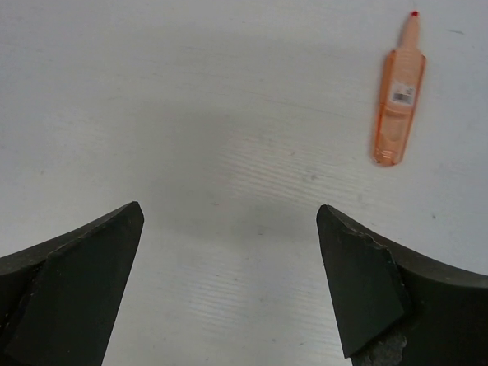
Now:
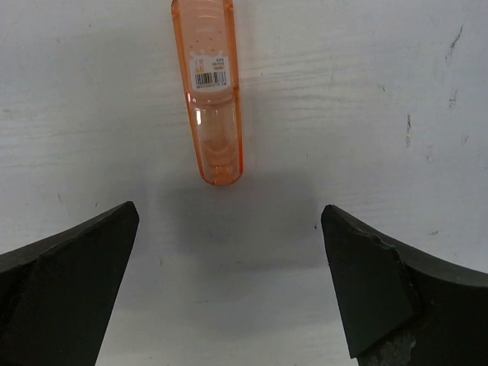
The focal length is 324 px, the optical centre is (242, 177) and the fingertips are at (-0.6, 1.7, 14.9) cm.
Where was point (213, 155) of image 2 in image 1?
[388, 143]
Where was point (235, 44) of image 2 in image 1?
[420, 85]
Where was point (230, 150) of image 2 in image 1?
[399, 144]
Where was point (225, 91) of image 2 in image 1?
[408, 108]
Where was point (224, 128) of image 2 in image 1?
[400, 129]
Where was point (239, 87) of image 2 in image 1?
[414, 110]
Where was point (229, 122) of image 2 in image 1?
[403, 128]
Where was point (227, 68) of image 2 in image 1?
[413, 95]
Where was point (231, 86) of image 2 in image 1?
[411, 106]
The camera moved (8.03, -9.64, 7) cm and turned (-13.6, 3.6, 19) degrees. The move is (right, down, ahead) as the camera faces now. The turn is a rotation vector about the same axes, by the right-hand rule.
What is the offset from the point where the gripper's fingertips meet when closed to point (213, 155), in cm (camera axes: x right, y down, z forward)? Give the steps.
Same point in image 1: (388, 143)
Lens distortion: small
Corrected for the turn = (388, 143) rotated by (13.6, -3.6, -19) degrees = (341, 19)
Shift in y = 19 − 155 = -136 px
Pixels from centre = 19 − 177 = -158 px
Depth = (focal length × move down − pixels from centre × move ahead) / shift = (324 × (-9.64) − (-158) × 7) / (-136) = (-3123.36 − (-1106)) / (-136) = -2017.36 / (-136) = 14.8 cm
Right of the camera = (x − centre x) × depth / focal length = (213 − 242) × 14.8 / 324 = -1.3 cm
Down from the camera = (y − centre y) × depth / focal length = (155 − 177) × 14.8 / 324 = -1.0 cm
Offset = (right, down, depth) − fingertips = (-1.3, -1.0, 14.8) − (-0.6, 1.7, 14.9) = (-0.7, -2.7, -0.1) cm
Between the fingers? no
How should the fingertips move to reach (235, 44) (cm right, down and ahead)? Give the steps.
Same point in image 1: (420, 85)
Lens distortion: small
Corrected for the turn = (420, 85) rotated by (13.6, -3.6, -19) degrees = (359, -58)
Shift in x = 359 − 235 = 124 px
Pixels from centre = 359 − 242 = 117 px
Depth = (focal length × move right − pixels from centre × move ahead) / shift = (324 × 8.03 − 117 × 7) / 124 = (2601.72 − 819) / 124 = 1782.72 / 124 = 14.4 cm
Right of the camera = (x − centre x) × depth / focal length = (235 − 242) × 14.4 / 324 = -0.3 cm
Down from the camera = (y − centre y) × depth / focal length = (44 − 177) × 14.4 / 324 = -5.9 cm
Offset = (right, down, depth) − fingertips = (-0.3, -5.9, 14.4) − (-0.6, 1.7, 14.9) = (0.3, -7.6, -0.5) cm
Between the fingers? no
